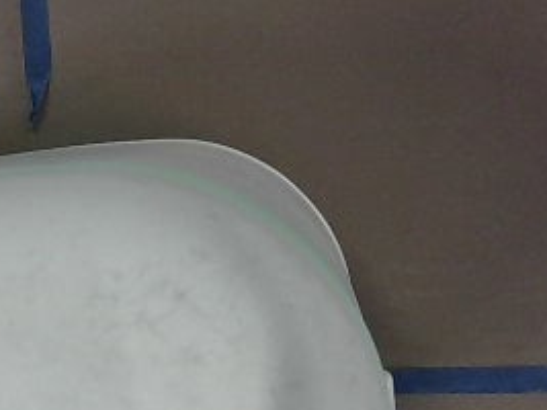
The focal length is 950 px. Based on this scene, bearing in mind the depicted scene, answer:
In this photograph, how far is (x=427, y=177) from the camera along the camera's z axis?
0.34 m

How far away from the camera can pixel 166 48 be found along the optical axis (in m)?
0.34

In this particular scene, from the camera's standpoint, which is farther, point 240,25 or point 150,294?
point 240,25

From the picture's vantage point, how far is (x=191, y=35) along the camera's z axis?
334 millimetres

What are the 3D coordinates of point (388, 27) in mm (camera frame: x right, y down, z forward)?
(38, -60, 331)

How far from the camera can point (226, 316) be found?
0.16m

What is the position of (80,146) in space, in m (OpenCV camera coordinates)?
(-0.070, -0.021, 0.339)

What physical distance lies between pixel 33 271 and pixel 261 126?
0.605ft

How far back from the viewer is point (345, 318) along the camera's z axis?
0.18 meters

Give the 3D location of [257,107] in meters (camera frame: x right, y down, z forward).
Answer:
(-0.006, -0.034, 0.337)

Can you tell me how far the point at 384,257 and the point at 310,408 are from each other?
0.595 ft

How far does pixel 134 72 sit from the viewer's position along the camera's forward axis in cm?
33.7

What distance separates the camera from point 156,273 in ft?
0.53

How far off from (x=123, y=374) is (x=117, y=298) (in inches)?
0.52

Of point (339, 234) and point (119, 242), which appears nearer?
point (119, 242)

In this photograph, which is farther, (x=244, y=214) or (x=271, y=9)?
(x=271, y=9)

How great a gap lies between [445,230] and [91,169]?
0.614ft

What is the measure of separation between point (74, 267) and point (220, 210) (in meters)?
0.03

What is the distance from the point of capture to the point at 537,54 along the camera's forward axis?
0.33 meters

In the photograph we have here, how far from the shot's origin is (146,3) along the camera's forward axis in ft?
1.09

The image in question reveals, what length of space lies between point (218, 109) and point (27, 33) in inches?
2.91
